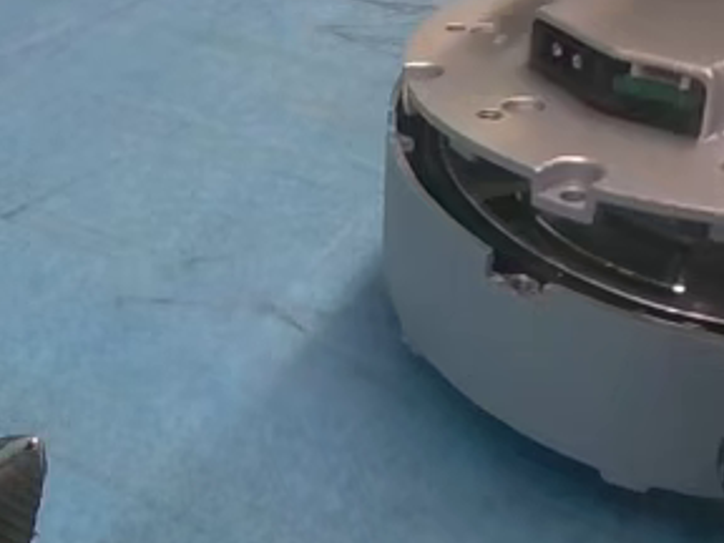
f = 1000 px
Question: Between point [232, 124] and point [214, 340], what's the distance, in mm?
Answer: 67 mm

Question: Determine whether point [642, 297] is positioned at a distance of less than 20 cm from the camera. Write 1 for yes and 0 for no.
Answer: 1

